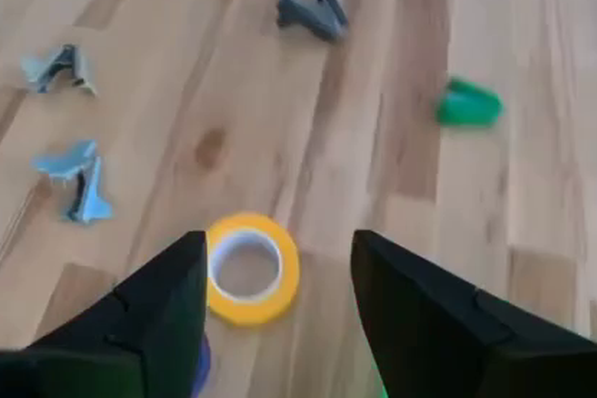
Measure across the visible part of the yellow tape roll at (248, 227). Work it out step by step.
True span ≈ 6.2 cm
Edge pixels: (253, 214), (253, 324)
Span in the image = 324 - 214 = 110 px
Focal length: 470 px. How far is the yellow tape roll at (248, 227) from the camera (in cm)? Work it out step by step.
Distance from the camera = focal length × true span / span in the image = 470 × 6.2 / 110 = 26.5 cm
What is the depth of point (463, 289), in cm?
7.5
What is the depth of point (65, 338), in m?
0.060
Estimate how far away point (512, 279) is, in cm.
27.3
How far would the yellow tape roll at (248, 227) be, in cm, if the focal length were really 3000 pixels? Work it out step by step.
Distance from the camera = focal length × true span / span in the image = 3000 × 6.2 / 110 = 169.1 cm
